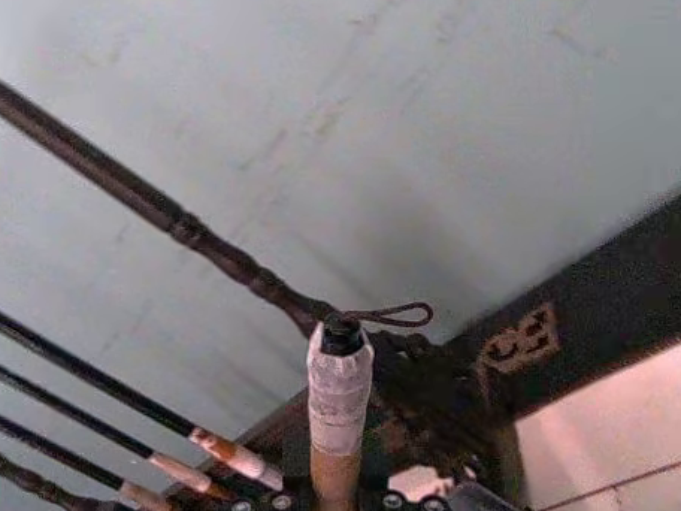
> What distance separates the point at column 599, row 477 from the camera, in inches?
10.2 inches
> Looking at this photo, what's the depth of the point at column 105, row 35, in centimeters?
30.4 centimeters
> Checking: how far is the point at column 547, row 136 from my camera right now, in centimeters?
31.8 centimeters
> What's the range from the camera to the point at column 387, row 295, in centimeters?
40.2 centimeters
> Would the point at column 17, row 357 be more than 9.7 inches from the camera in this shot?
yep
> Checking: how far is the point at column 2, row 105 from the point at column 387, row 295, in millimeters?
262 millimeters
